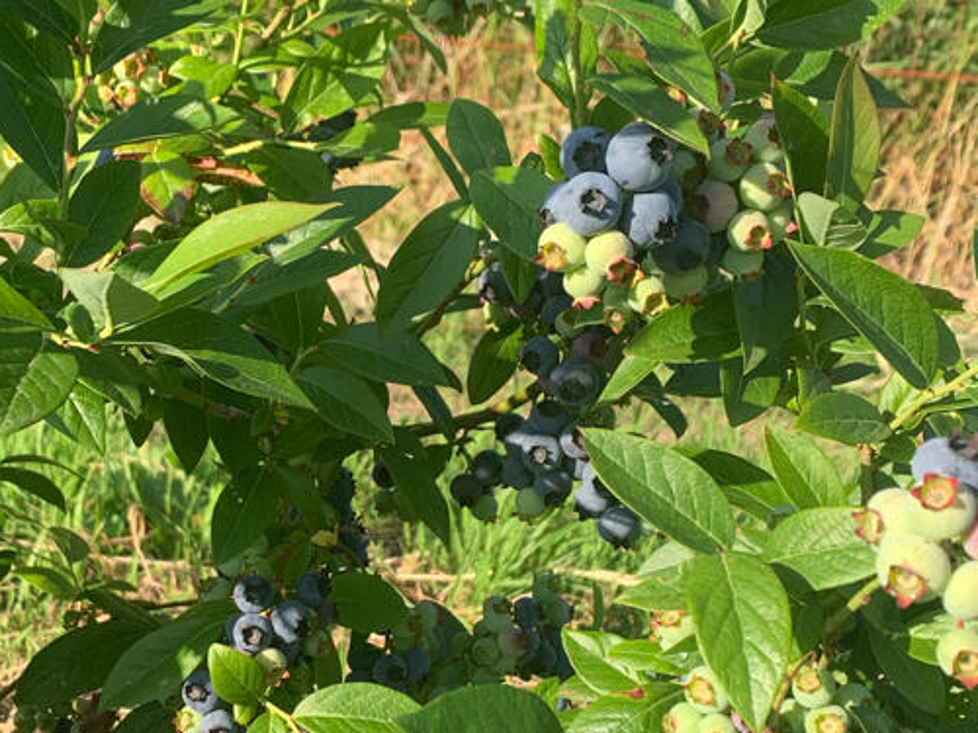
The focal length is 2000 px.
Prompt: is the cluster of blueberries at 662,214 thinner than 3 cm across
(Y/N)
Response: N

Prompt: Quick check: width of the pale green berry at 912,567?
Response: Approx. 1.3 cm

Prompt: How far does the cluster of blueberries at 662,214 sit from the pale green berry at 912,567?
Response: Approx. 9.7 cm

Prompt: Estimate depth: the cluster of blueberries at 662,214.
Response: Approx. 42.4 cm

